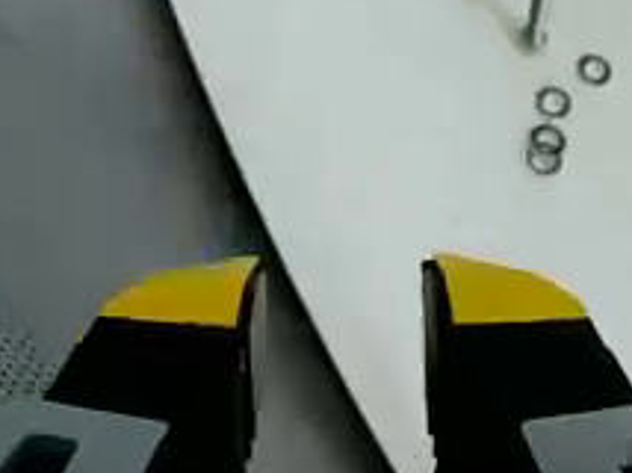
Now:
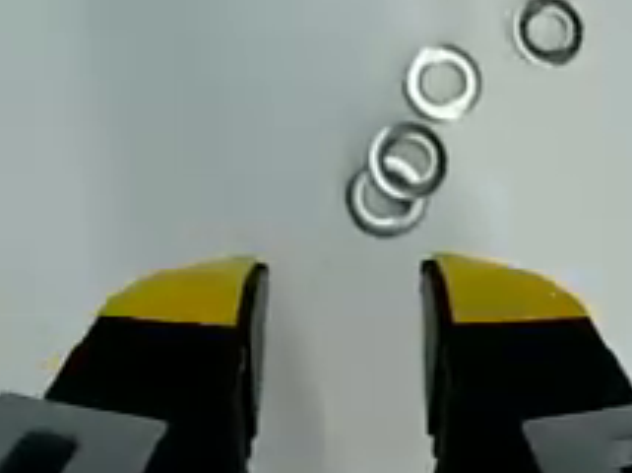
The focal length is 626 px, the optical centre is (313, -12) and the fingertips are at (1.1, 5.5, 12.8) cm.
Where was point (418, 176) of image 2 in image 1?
[533, 187]
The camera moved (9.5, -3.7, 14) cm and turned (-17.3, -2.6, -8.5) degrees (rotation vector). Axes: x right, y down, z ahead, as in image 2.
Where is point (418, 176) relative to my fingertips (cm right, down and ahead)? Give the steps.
Same point in image 1: (533, 187)
Lens distortion: too large to triangulate
Estimated depth ≈ 14.7 cm
Right of the camera ≈ 2.6 cm
Down from the camera ≈ 4.6 cm
From the fingertips = (right, down, depth) − fingertips = (2.6, 4.6, 14.7) − (1.1, 5.5, 12.8) = (1.5, -0.9, 1.9) cm
If I closed now, would that point be between the fingertips? no
